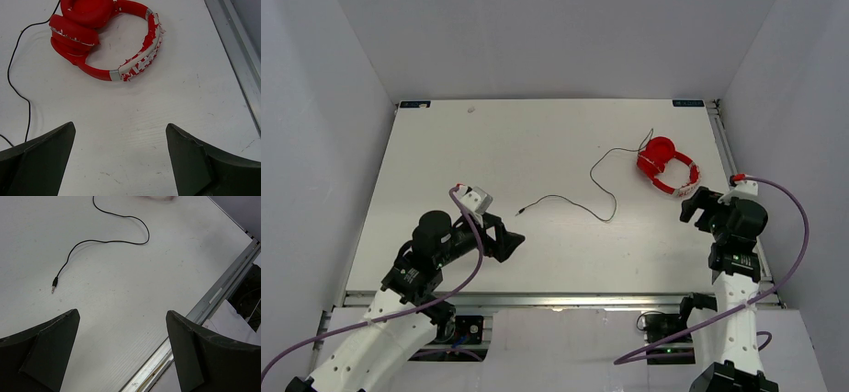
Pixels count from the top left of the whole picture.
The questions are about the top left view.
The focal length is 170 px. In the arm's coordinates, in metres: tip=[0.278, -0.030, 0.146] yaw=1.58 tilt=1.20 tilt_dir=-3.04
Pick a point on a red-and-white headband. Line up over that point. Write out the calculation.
Red-and-white headband: at (140, 61)
Spot straight below the gripper: (142, 143)
Offset right in the image ≈ 0.005 m
Offset up in the image ≈ 0.120 m
Image right, in the arm's axes = (cos(yaw), sin(yaw)) = (cos(1.58), sin(1.58)) = (-0.009, 1.000)
Image up, in the arm's axes = (-sin(yaw), cos(yaw)) = (-1.000, -0.009)
Move = offset right * image right + offset up * image up = 0.005 * (-0.009, 1.000) + 0.120 * (-1.000, -0.009) = (-0.120, 0.004) m
Goal = tip + move = (0.278, -0.030) + (-0.120, 0.004) = (0.158, -0.026) m
Distance to move = sqrt((-0.120)^2 + 0.004^2) = 0.120 m
Lined up before the move (within 0.02 m)? 0.120 >= 0.02, so no
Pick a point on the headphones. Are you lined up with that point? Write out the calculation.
Headphones: at (85, 26)
Spot straight below the gripper: (142, 143)
Offset right in the image ≈ -0.087 m
Offset up in the image ≈ 0.194 m
Image right, in the arm's axes = (cos(yaw), sin(yaw)) = (cos(1.58), sin(1.58)) = (-0.009, 1.000)
Image up, in the arm's axes = (-sin(yaw), cos(yaw)) = (-1.000, -0.009)
Move = offset right * image right + offset up * image up = -0.087 * (-0.009, 1.000) + 0.194 * (-1.000, -0.009) = (-0.193, -0.089) m
Goal = tip + move = (0.278, -0.030) + (-0.193, -0.089) = (0.085, -0.119) m
Distance to move = sqrt((-0.193)^2 + (-0.089)^2) = 0.213 m
Lined up (within 0.02 m)? 0.213 >= 0.02, so no
